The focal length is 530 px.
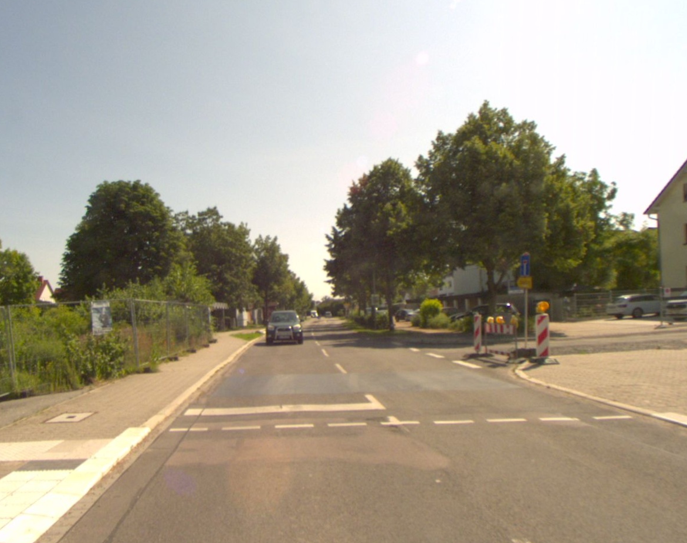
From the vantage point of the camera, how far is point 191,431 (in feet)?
23.8

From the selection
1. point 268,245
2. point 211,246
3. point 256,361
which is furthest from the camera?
point 268,245

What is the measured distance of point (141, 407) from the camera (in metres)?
8.93

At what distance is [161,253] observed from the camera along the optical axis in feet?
157

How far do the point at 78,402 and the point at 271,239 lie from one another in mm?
57542

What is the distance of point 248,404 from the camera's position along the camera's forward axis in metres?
9.30

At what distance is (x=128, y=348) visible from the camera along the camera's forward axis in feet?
46.1

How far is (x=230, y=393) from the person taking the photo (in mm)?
10616

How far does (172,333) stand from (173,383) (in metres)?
5.90

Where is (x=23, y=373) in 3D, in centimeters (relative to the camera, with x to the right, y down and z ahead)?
(-793, 249, 1203)

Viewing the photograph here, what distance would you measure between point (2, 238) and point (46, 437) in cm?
6211

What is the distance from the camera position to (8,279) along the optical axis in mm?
59709

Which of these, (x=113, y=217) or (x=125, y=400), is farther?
(x=113, y=217)

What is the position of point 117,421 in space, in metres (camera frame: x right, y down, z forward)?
(-3.57, 2.33, 7.74)

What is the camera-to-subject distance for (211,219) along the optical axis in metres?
60.3

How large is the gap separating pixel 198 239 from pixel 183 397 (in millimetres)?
48427

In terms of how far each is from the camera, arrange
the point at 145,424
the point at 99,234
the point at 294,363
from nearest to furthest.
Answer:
the point at 145,424
the point at 294,363
the point at 99,234

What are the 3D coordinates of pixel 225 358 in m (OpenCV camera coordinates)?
(-4.29, 3.10, 18.30)

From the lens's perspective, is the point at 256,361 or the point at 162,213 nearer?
the point at 256,361

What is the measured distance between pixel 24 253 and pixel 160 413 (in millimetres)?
63654

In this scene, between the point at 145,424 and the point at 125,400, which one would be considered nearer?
the point at 145,424

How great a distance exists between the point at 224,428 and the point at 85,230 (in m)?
47.8

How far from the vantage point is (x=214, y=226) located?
58.0m
